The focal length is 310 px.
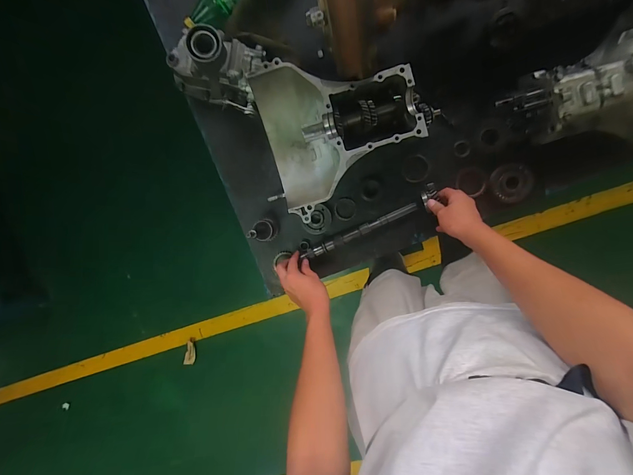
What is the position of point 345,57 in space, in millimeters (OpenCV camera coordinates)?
(49, -302, 517)

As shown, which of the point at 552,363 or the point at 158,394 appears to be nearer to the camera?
the point at 552,363

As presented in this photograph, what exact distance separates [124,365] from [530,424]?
206.3 cm

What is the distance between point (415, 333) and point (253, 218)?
0.45 meters

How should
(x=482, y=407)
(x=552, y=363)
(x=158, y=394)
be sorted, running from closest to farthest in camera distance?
(x=482, y=407) → (x=552, y=363) → (x=158, y=394)

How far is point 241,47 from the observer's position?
23.11 inches

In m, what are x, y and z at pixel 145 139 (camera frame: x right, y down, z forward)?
(-0.895, -0.514, 1.614)

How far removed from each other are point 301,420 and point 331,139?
47.0 cm

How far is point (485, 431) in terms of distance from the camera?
0.26 metres

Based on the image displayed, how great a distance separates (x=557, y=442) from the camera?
257mm

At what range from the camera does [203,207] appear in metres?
1.75

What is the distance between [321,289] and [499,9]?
0.67 m

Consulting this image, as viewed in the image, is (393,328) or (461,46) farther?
(461,46)

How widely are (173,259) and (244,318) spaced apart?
532mm

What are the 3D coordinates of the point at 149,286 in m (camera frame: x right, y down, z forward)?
(-0.908, 0.267, 1.670)

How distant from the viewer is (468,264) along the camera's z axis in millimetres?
740

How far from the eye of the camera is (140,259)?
5.367 feet

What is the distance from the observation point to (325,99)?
572 millimetres

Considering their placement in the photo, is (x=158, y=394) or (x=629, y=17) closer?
(x=629, y=17)

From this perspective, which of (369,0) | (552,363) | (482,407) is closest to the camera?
(482,407)

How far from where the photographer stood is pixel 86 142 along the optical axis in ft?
5.51

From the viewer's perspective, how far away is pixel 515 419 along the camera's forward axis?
264mm

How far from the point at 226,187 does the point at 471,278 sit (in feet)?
1.98
